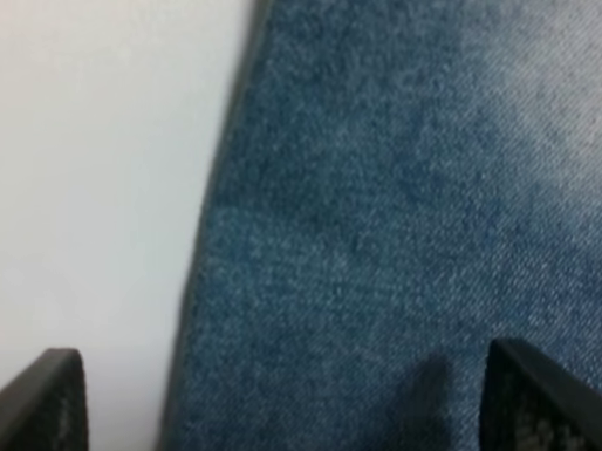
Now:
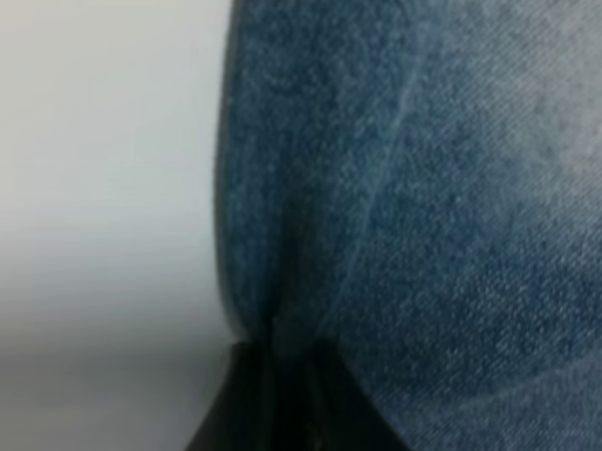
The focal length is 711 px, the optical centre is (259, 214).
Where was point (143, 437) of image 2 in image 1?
out of view
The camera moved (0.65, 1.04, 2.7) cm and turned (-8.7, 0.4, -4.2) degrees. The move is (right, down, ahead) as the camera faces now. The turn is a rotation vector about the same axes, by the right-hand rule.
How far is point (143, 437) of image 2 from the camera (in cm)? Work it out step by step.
In image 1: out of view, so can't triangulate
Estimated depth ≈ 12.5 cm
